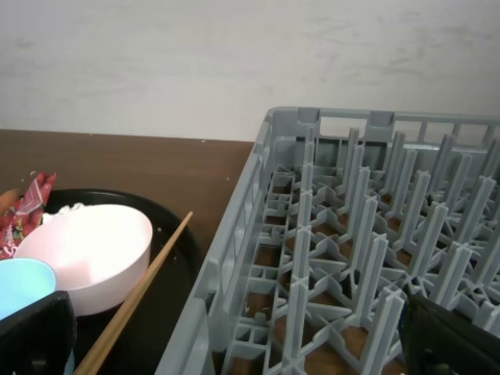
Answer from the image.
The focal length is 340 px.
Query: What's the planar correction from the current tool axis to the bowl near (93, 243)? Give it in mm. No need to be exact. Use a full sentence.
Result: In the gripper's own frame, pointing the fingers straight at the bowl near (93, 243) calls for a shift of 148 mm to the left and 130 mm down.
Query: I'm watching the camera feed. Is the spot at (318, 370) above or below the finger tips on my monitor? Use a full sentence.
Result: The spot at (318, 370) appears below the finger tips in the shot.
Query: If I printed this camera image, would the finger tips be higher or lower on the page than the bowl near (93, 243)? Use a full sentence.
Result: The finger tips are lower in the camera image.
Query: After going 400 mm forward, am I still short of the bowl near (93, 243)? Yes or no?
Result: no
